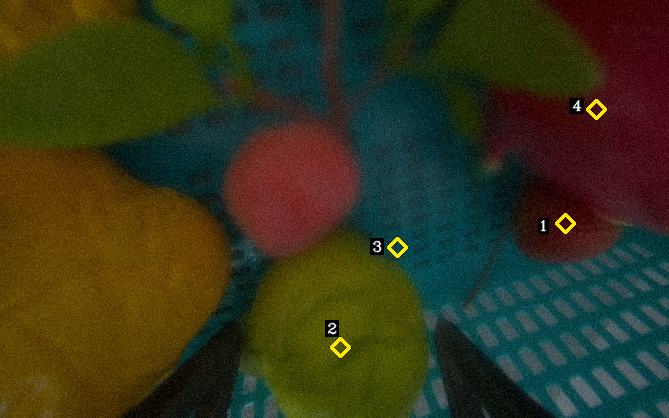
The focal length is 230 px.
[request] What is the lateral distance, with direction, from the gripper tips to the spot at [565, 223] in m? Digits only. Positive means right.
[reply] 0.095
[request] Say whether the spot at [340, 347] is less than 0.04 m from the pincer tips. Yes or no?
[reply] Yes
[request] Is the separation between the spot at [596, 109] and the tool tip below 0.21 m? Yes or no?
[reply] Yes
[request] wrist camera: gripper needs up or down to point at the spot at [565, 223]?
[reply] up
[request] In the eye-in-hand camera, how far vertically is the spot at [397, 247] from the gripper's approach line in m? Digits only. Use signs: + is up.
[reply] 0.012
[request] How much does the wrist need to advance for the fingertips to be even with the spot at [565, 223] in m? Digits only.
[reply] 0.020
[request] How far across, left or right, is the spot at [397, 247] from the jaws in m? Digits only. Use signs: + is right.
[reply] 0.033
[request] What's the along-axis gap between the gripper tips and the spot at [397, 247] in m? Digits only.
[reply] 0.038
